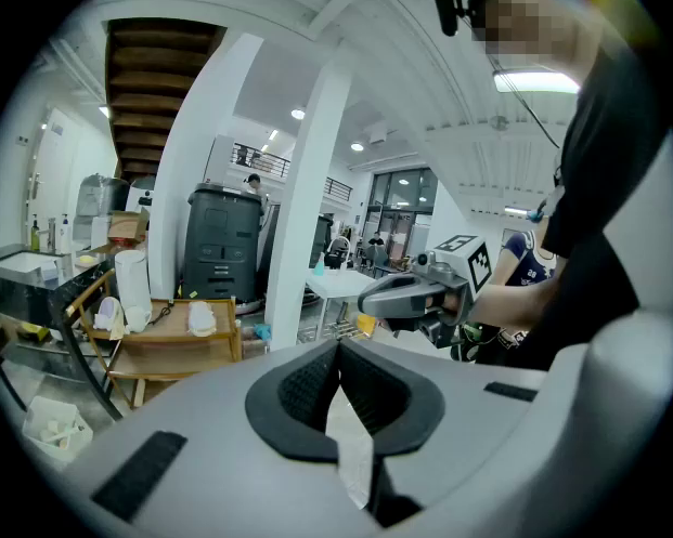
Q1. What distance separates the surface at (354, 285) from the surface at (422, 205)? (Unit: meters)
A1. 6.031

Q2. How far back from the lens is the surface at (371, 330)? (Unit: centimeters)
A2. 169.8

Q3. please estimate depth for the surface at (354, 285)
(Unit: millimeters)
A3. 1246

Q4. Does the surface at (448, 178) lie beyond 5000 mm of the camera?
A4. No

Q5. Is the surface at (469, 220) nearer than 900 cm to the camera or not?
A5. Yes

